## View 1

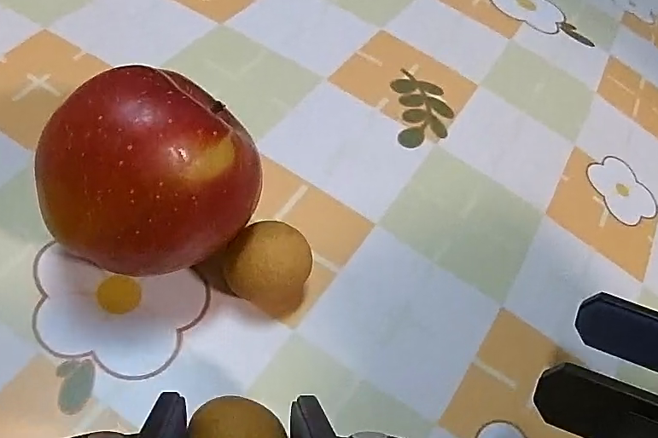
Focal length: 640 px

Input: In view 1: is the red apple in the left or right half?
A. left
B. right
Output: A
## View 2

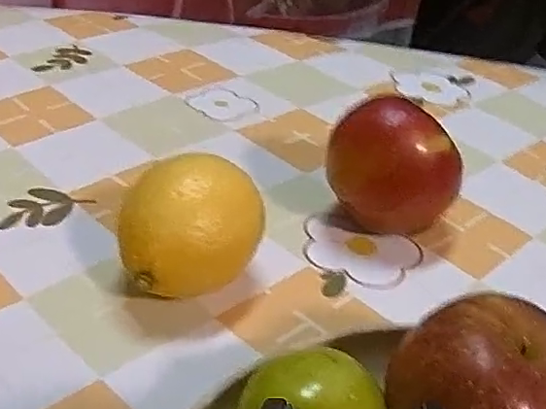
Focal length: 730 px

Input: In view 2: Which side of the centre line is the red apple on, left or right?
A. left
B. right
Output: B
